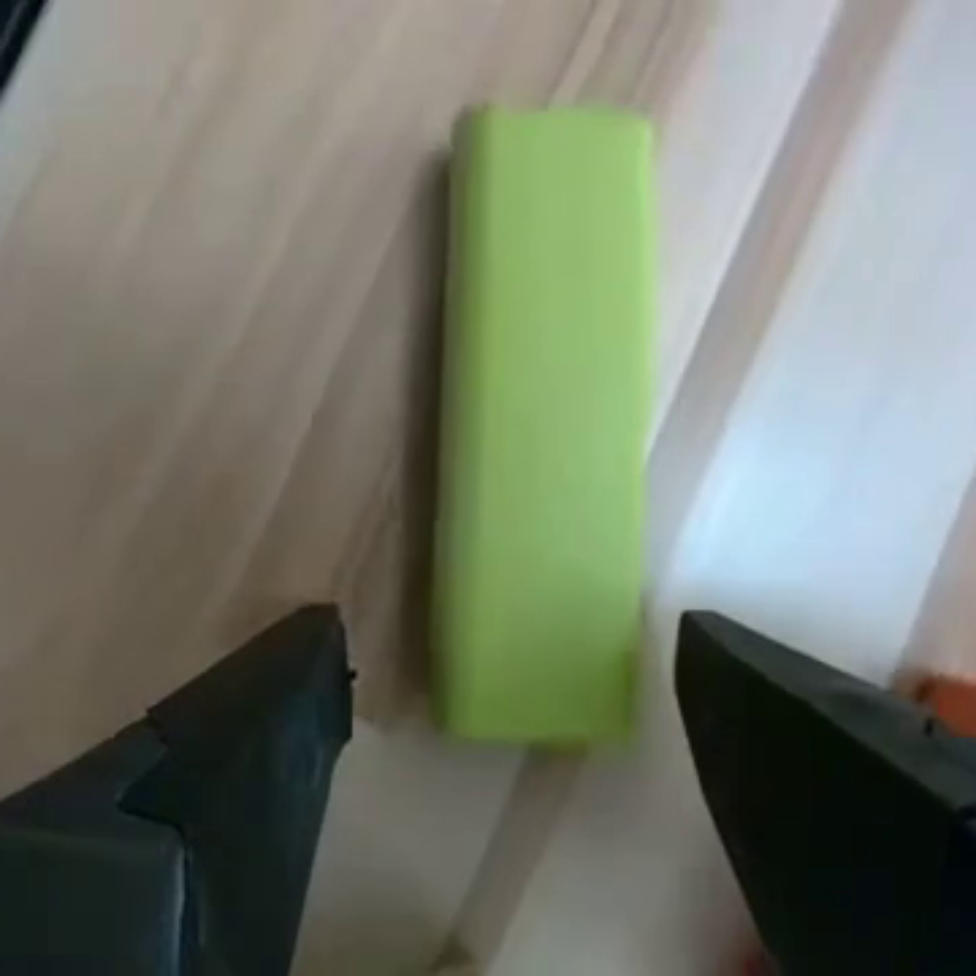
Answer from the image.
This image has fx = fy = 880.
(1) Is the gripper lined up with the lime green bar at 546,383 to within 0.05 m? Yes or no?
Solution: yes
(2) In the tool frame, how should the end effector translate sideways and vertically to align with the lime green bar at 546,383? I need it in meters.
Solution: right: 0.003 m, up: 0.031 m
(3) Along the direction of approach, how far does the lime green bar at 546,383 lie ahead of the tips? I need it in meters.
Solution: 0.006 m
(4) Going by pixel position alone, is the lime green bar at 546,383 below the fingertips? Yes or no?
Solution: no
